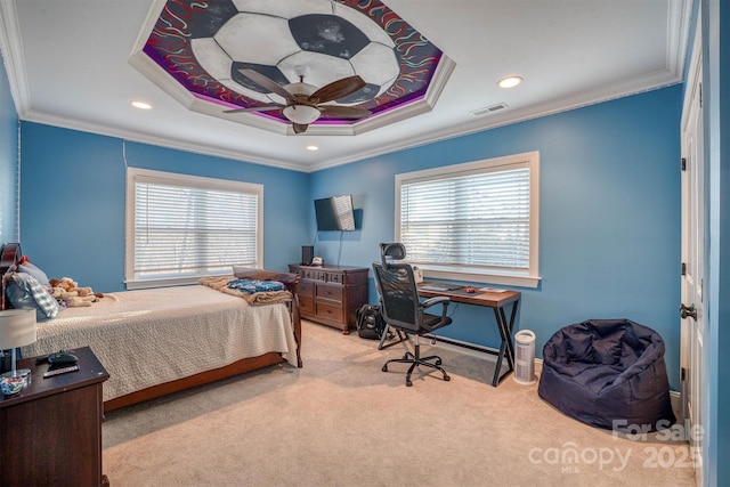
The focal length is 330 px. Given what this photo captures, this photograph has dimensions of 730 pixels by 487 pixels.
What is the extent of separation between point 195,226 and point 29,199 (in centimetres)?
163

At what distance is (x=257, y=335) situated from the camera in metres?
2.96

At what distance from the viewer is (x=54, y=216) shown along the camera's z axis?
11.4 ft

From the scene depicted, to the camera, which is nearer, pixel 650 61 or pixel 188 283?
pixel 650 61

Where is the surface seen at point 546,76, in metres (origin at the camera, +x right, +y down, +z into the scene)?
(1.42, -1.30, 2.58)

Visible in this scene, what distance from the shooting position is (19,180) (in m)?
3.27

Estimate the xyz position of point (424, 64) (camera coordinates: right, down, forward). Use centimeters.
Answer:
(49, -145, 268)

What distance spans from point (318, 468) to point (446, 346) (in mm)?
2344

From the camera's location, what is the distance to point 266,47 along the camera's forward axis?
235 centimetres

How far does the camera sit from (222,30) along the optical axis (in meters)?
2.18

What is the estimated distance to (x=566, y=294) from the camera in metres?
3.00

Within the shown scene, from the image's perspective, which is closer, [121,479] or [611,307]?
[121,479]

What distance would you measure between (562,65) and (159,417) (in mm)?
3854

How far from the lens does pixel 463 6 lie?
1826 millimetres

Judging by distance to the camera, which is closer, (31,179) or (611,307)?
(611,307)

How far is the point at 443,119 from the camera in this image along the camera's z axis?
3498mm

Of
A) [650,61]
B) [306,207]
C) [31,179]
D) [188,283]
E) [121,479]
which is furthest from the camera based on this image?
[306,207]

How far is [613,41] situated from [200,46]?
2.80 metres

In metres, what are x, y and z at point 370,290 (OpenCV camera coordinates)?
(0.07, 0.67, 4.73)

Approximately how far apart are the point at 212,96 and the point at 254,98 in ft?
1.35

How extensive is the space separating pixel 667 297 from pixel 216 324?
3563 mm

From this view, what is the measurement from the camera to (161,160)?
13.7 ft

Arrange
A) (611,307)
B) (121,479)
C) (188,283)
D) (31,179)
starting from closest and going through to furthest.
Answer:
(121,479), (611,307), (31,179), (188,283)
